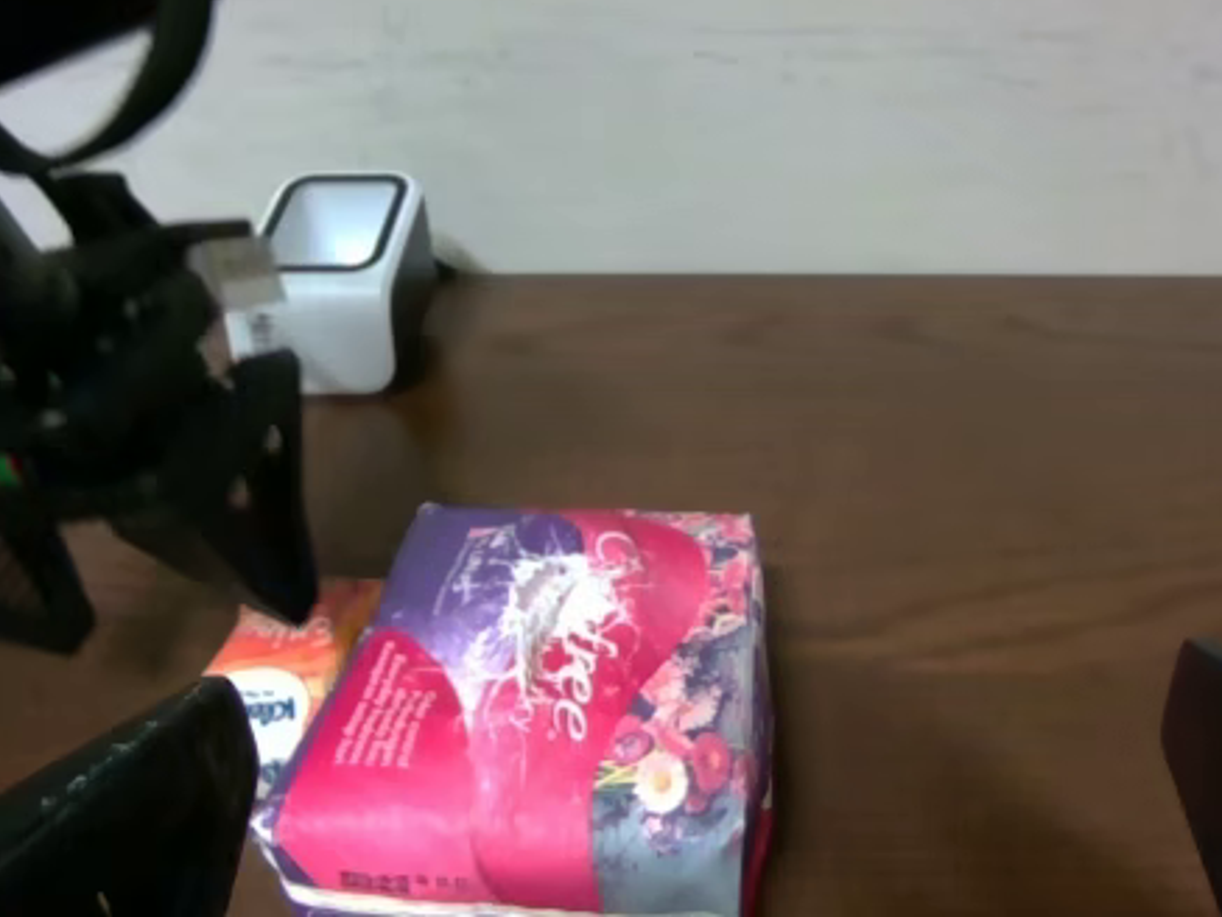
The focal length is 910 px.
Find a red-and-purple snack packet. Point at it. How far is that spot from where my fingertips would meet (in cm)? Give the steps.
Where the fingertips would meet: pixel (683, 743), depth ≈ 9.5 cm
Red-and-purple snack packet: pixel (529, 773), depth ≈ 21.7 cm
Forward = object depth - fingertip depth = 21.7 - 9.5 = 12.2 cm
Right of the fingertips ≈ -3.7 cm
Down from the fingertips ≈ 5.2 cm
Distance = √(forward² + right² + down²) = √(12.2² + (-3.7)² + 5.2²) = 13.8 cm
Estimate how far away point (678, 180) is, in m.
0.565
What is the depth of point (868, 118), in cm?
53.7
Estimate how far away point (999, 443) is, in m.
0.432
